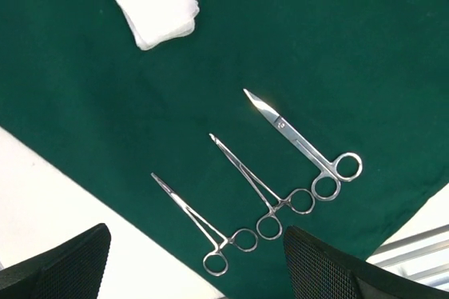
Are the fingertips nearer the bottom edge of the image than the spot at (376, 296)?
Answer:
No.
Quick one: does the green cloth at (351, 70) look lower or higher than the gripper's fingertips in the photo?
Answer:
The green cloth at (351, 70) is higher in the photo.
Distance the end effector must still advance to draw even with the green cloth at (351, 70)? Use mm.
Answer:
174 millimeters or so.
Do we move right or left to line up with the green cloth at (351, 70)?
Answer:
For the green cloth at (351, 70), it's right.
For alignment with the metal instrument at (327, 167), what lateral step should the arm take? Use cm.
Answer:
Something like 12.2 centimeters right.
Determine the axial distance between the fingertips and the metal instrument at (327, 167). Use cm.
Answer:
Something like 12.9 centimeters.
